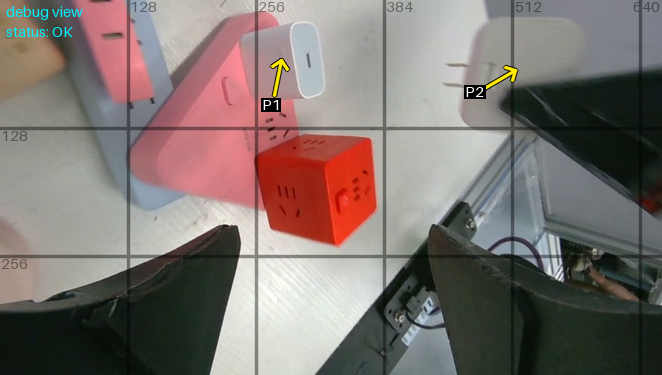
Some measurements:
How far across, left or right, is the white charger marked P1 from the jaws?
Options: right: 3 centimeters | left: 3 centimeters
left: 3 centimeters
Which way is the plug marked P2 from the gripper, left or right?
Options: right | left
right
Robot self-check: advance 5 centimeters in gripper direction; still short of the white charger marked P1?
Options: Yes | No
Yes
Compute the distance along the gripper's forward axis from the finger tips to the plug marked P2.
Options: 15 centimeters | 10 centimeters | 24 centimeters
10 centimeters
